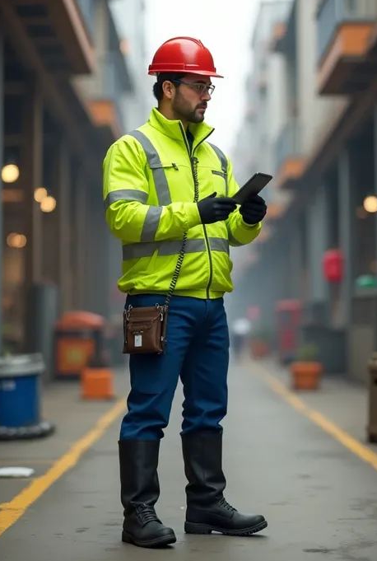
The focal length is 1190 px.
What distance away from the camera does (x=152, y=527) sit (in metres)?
5.94

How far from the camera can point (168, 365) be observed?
607cm

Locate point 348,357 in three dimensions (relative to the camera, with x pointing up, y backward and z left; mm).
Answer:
(-1723, -26588, -3566)

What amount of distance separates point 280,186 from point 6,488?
29967 mm

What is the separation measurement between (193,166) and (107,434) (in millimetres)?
7058

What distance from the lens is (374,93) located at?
2253 centimetres

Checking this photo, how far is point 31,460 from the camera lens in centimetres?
1041

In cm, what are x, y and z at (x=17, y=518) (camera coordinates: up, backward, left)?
(-139, -698, 100)

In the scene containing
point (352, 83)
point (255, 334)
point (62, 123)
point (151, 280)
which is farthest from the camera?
point (255, 334)

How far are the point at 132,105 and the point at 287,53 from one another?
18263 millimetres

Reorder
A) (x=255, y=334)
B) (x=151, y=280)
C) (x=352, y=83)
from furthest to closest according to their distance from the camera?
(x=255, y=334), (x=352, y=83), (x=151, y=280)

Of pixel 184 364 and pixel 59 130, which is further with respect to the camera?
pixel 59 130

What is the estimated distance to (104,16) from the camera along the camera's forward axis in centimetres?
3551

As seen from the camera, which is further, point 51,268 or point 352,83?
point 51,268

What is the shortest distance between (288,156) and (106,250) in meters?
6.52

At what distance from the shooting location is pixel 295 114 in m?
42.4

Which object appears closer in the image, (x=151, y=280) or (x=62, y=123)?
(x=151, y=280)

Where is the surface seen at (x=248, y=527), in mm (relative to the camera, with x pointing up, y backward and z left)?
(-1299, -6281, -314)

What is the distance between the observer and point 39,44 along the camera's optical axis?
21.5 m

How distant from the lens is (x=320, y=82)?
23446 mm

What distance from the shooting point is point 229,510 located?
20.6 feet

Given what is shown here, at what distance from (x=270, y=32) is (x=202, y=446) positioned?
47.1 metres

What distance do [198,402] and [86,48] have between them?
660 inches
